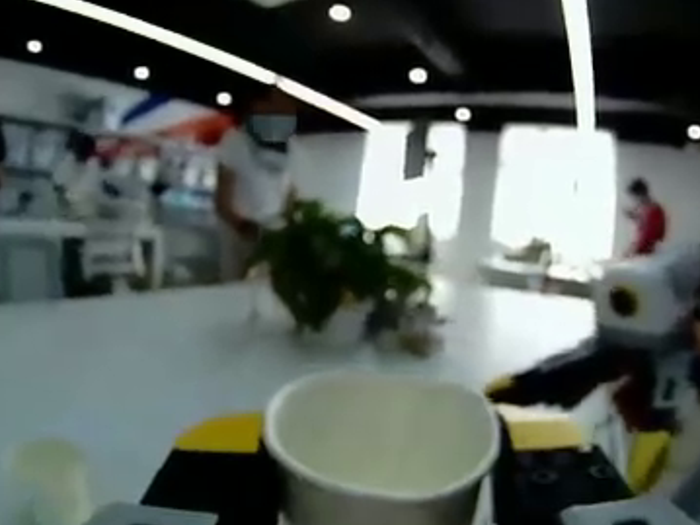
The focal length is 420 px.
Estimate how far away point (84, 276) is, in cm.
225.4
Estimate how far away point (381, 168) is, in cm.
589.2
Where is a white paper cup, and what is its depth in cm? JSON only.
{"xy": [385, 459], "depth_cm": 10.7}
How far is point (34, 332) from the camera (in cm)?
59.2
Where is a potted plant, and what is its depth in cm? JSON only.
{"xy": [328, 264], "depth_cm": 75.0}
